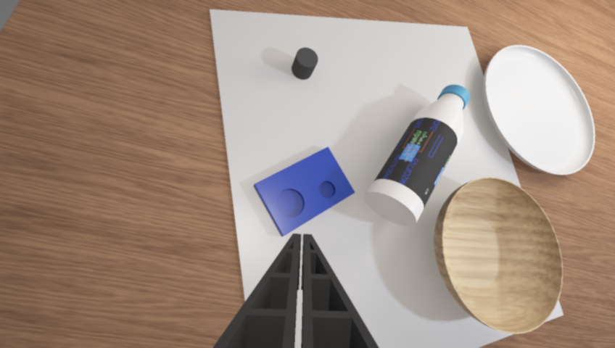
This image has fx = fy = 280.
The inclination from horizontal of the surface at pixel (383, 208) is 90 degrees.
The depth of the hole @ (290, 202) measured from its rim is 5 mm.
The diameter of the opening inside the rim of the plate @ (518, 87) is 180 mm.
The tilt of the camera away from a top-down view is 21 degrees.
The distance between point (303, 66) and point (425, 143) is 137 mm.
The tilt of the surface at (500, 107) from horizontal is 0 degrees.
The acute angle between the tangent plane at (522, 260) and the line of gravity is 60 degrees.
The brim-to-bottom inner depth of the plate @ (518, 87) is 12 mm.
